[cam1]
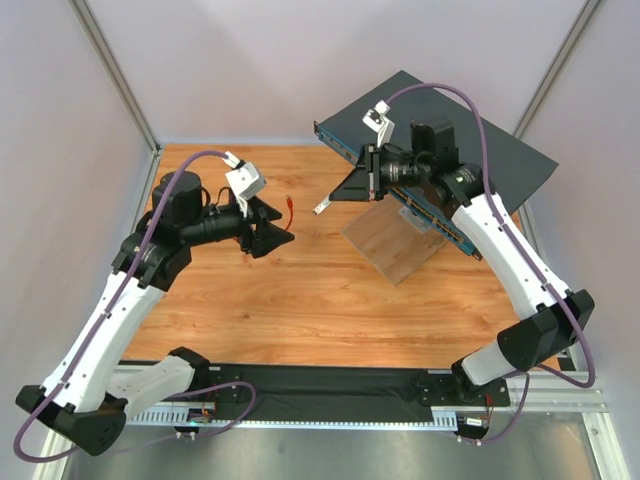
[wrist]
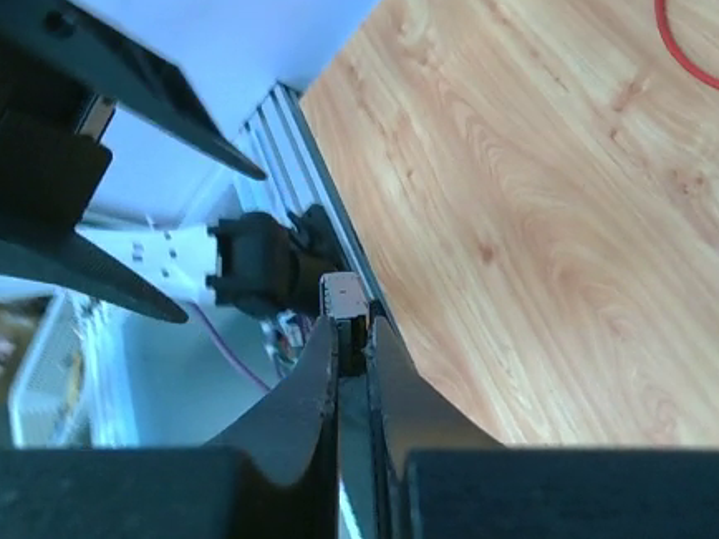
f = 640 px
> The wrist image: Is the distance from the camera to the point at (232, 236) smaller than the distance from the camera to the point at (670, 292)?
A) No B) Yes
A
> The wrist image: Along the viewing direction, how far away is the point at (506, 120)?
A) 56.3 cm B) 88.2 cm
A
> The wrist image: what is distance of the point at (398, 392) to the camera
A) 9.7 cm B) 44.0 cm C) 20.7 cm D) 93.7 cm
A
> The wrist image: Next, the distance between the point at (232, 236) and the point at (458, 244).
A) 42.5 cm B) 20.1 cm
B
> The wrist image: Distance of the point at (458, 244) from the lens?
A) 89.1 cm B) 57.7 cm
B
